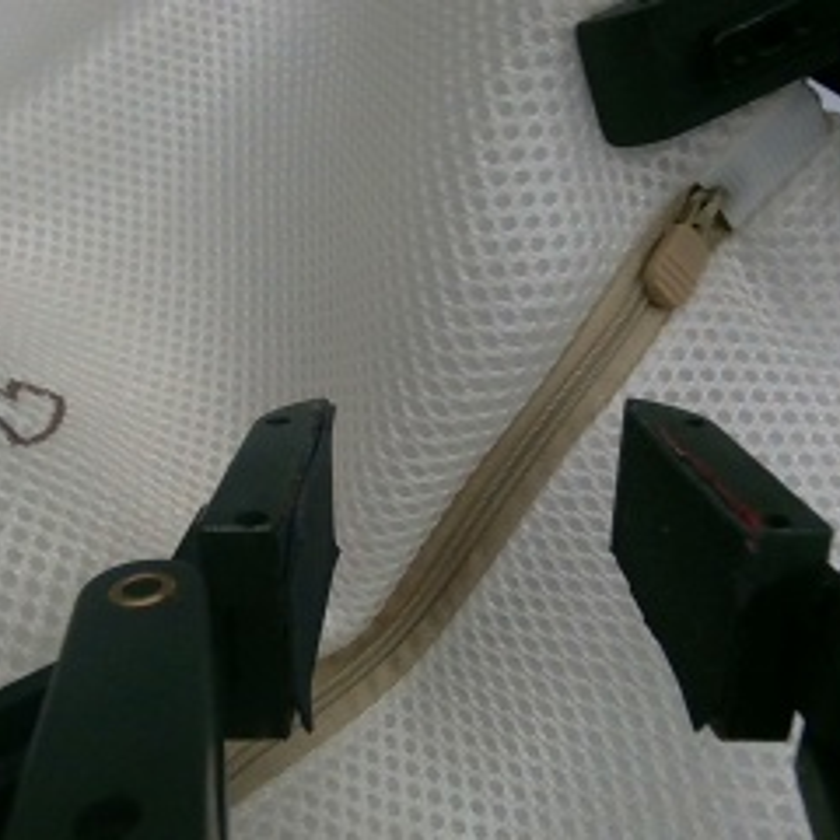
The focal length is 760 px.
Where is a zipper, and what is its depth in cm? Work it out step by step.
Pixel: (663, 267)
Opposite edges: (265, 778), (810, 98)
Apparent span = √((810 - 265)² + (778 - 98)²) = 871 px
Real span ≈ 17.9 cm
Depth = focal length · real span / apparent span = 760 · 17.9 / 871 = 15.6 cm
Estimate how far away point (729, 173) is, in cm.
15.6
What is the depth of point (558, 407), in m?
0.160
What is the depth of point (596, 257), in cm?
15.3
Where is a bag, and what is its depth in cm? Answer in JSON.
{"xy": [64, 229], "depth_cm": 20.5}
